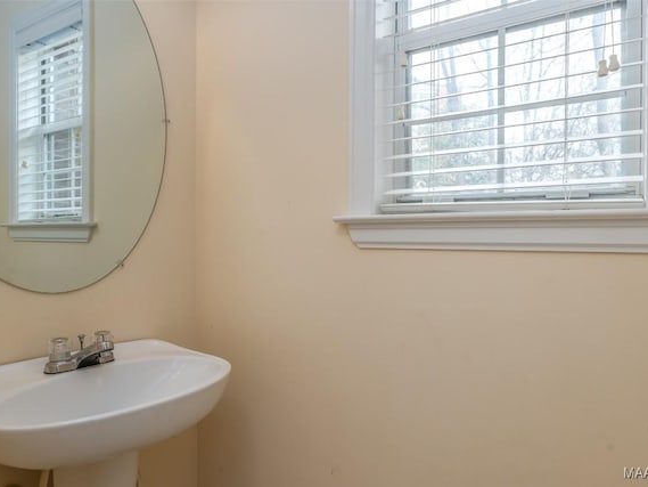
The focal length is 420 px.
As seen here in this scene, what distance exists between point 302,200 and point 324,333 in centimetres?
37

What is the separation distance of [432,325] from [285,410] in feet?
1.74

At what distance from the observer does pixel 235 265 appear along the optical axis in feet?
4.45

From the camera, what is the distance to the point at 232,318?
4.48ft

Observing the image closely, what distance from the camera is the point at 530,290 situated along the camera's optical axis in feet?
2.83

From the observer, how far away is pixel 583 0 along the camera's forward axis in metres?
0.86

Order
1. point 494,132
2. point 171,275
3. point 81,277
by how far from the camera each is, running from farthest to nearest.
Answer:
point 171,275
point 81,277
point 494,132

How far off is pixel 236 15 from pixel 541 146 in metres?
1.01

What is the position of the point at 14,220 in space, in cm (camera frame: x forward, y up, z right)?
(107, 6, -78)

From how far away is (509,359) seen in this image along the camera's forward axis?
88cm

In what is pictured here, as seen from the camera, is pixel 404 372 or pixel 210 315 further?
pixel 210 315

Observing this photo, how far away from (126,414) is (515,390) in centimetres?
78

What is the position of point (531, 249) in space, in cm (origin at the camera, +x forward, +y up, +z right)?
(86, -1, 43)

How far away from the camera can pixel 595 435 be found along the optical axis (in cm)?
80

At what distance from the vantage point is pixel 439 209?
101cm

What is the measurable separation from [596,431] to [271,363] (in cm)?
82

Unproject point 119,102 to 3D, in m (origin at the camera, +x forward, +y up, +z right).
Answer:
(1.26, 0.42, -0.61)

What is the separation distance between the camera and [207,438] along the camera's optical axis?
1.43m

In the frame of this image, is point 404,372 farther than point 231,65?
No

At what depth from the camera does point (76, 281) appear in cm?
117

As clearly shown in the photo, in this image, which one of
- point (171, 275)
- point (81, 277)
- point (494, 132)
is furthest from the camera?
point (171, 275)

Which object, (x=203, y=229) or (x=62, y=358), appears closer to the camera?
(x=62, y=358)

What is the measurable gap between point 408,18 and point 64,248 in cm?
111
